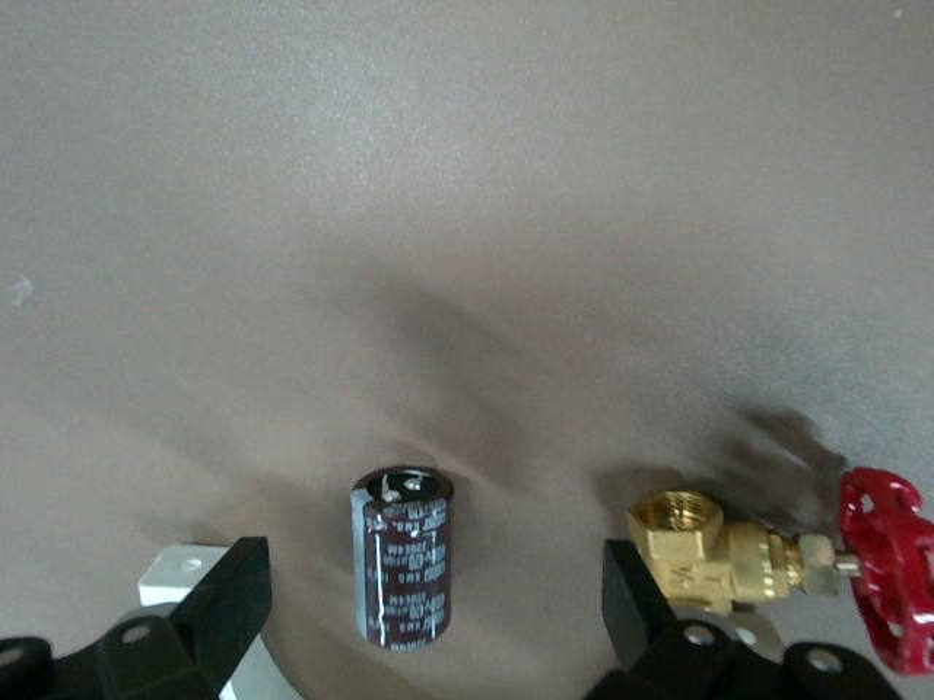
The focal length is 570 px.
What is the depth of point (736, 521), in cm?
16.4
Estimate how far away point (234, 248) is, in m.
0.17
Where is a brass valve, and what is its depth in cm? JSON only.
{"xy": [708, 562], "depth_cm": 15.6}
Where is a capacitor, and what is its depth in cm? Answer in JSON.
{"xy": [400, 503], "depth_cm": 16.0}
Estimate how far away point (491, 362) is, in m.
0.17
